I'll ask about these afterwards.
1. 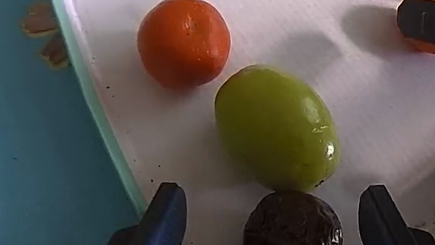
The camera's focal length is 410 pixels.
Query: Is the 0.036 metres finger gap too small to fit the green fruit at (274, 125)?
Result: Yes.
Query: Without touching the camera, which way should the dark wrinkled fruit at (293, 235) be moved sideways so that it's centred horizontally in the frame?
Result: Left.
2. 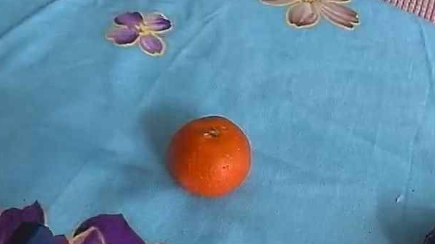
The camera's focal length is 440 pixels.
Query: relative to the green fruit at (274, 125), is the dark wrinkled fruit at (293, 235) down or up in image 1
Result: Down.
